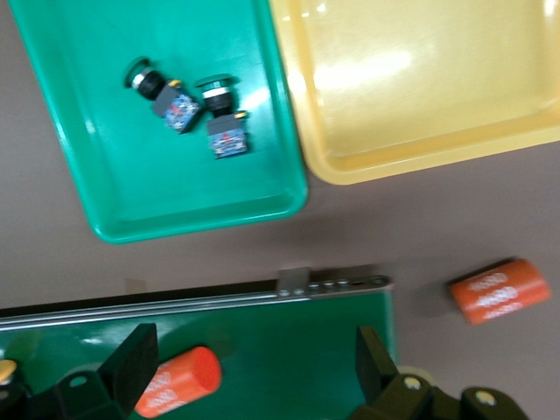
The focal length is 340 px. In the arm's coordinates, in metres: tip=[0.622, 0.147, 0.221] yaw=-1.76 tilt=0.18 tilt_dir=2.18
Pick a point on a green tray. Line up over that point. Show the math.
Green tray: pixel (150, 181)
Spot straight below the gripper: (295, 215)
Offset right in the image ≈ -0.166 m
Offset up in the image ≈ 0.039 m
Image right, in the arm's axes = (cos(yaw), sin(yaw)) = (cos(-1.76), sin(-1.76)) = (-0.188, -0.982)
Image up, in the arm's axes = (-sin(yaw), cos(yaw)) = (0.982, -0.188)
Move = offset right · image right + offset up · image up = -0.166 · (-0.188, -0.982) + 0.039 · (0.982, -0.188) = (0.070, 0.156) m
New position = tip + move = (0.622, 0.147) + (0.070, 0.156) = (0.692, 0.303) m
Length of the move = √(0.070² + 0.156²) = 0.171 m
Lined up to begin with (within 0.02 m)? 0.171 ≥ 0.02, so no
